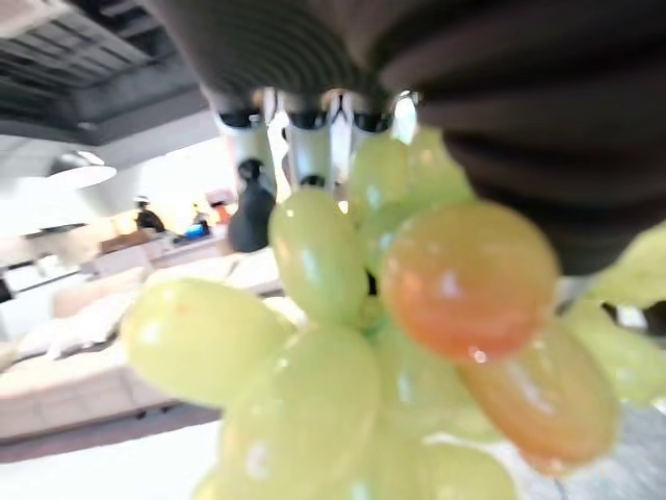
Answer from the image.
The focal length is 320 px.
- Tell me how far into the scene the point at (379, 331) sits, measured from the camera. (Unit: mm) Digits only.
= 75
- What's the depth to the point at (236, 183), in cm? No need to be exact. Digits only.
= 12
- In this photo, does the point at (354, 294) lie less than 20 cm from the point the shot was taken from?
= yes
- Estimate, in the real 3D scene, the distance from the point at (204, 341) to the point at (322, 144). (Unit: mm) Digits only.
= 79
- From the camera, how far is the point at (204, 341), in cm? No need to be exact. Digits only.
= 7
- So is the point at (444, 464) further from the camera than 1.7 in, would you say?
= yes
